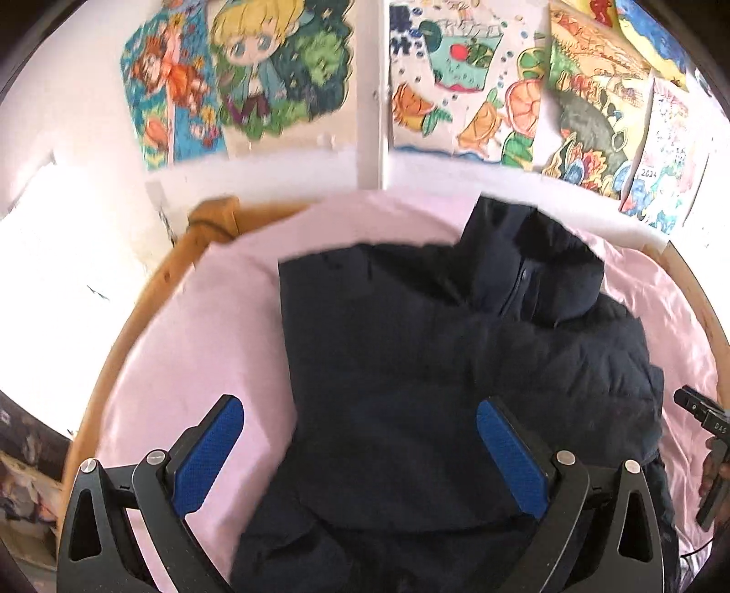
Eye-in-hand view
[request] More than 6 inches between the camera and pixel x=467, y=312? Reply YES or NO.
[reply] YES
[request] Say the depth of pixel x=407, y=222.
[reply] Roughly 14.3 inches from the viewpoint.
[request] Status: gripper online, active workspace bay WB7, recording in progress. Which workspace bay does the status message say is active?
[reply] Bay WB7
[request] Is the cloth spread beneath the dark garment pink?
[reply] Yes, the cloth beneath it is pink.
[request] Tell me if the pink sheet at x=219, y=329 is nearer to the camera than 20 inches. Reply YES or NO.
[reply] YES
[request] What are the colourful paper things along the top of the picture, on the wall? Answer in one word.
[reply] Drawings
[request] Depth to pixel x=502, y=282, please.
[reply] Depth: 10.7 inches.
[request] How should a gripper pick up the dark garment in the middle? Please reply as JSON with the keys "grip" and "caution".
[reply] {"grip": "pinch a raised fold of the fabric and lift slowly", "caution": "avoid catching the cloth underneath"}
